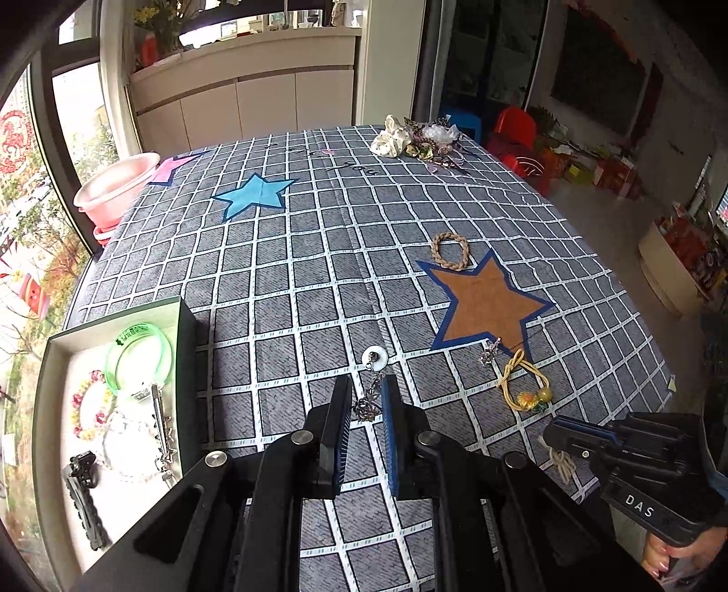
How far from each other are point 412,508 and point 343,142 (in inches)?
22.53

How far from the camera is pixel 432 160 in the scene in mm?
451

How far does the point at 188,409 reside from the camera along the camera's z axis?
0.526 ft

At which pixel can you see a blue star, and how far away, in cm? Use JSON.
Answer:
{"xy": [255, 196], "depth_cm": 34.6}

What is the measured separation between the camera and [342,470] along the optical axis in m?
0.075

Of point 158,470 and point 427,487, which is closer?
point 427,487

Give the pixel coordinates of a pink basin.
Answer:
[116, 187]

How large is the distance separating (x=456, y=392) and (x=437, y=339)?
0.159ft

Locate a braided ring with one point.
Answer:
[449, 252]

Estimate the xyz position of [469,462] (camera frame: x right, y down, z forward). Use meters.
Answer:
(0.028, 0.042, 0.066)

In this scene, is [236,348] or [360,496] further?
[236,348]

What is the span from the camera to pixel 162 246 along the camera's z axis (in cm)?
28.1

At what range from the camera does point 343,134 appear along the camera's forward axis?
51.5cm

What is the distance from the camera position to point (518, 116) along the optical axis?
1.243 m

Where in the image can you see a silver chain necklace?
(370, 401)

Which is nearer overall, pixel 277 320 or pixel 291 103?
pixel 277 320

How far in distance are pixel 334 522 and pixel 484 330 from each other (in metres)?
0.199

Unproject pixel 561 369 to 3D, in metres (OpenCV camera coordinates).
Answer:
(0.185, 0.055, 0.217)

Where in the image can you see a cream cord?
(564, 465)

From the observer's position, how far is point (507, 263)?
0.970 ft

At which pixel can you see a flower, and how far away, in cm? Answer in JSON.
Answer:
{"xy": [526, 400], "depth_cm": 19.0}

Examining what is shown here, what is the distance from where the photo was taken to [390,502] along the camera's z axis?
0.153 metres

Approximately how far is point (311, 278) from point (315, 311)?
0.036 m
